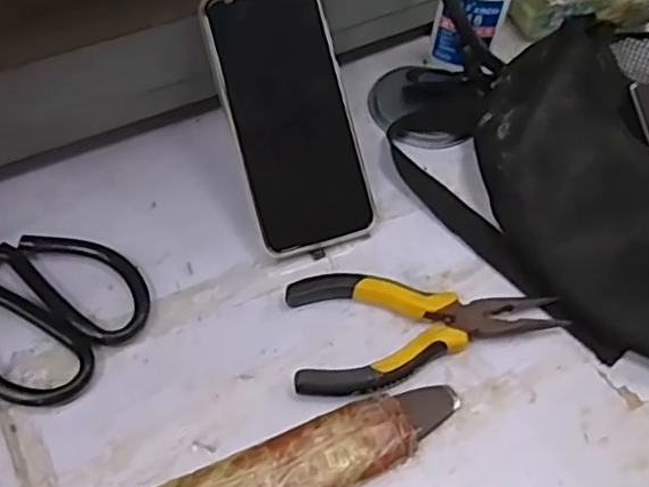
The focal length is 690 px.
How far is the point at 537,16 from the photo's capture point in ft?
1.803

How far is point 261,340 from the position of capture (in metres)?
0.398

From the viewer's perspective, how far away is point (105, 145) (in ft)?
1.517

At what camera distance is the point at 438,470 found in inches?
14.36

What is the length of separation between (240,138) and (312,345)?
130mm

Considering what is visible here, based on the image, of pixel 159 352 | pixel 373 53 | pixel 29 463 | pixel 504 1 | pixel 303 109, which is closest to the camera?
pixel 29 463

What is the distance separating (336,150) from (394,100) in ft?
0.344

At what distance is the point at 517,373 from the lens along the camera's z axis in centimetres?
39.9

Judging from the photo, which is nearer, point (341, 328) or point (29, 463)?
point (29, 463)

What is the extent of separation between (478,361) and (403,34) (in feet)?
0.895

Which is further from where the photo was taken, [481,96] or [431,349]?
[481,96]

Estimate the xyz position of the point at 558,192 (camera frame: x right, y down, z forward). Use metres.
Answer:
(0.138, -0.031, 0.418)

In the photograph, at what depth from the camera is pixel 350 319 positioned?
408mm

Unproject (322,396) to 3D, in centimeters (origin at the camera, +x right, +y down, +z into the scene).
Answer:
(-0.1, 8.2, 37.8)

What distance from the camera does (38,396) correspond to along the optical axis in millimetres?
365

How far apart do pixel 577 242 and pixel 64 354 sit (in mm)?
300

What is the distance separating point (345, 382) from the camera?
0.374m

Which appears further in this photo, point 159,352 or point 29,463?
point 159,352

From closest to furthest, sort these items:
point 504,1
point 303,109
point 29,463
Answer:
point 29,463, point 303,109, point 504,1

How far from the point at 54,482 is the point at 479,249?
0.906 ft

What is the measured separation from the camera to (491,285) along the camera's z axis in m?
0.428

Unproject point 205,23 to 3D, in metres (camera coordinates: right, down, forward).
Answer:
(-0.072, -0.132, 0.408)

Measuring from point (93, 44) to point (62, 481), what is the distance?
24.0 centimetres
